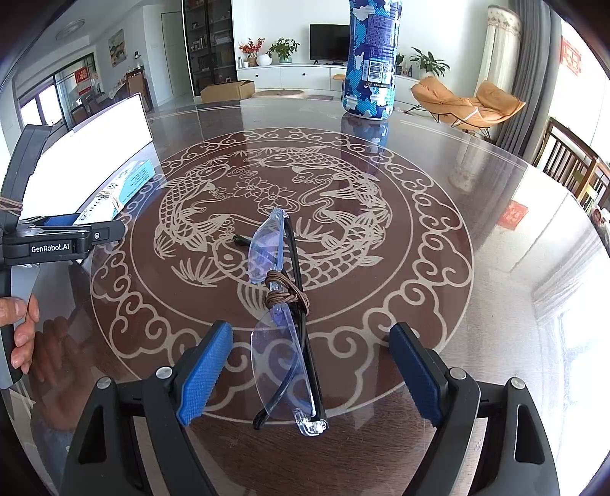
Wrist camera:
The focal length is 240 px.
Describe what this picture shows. A gripper's two blue-padded jaws reach toward folded glasses with a brown tie around them on a round, dragon-patterned table, with another hand-held gripper at the left and a living room behind.
Does the box at pixel [126, 183] lie beyond 0.5 m of the camera? No.
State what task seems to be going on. Picking up a pair of glasses with grippers.
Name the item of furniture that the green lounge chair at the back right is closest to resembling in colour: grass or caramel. Caramel; the chair is tan-orange, not green.
